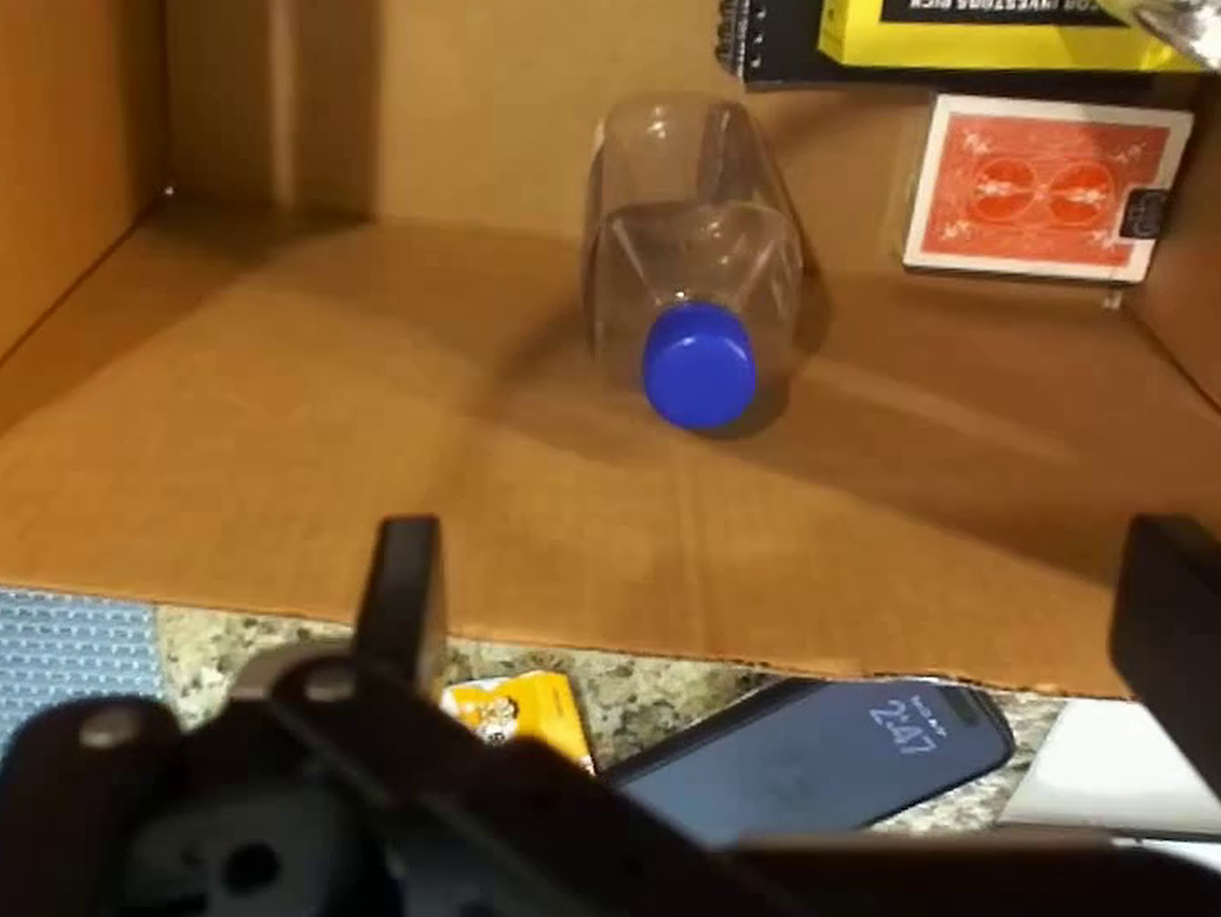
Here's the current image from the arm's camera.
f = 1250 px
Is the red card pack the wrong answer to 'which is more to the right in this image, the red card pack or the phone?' no
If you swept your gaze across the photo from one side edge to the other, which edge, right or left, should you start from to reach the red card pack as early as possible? right
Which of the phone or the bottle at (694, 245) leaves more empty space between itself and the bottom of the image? the bottle
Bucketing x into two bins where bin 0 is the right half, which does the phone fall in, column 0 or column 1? column 0
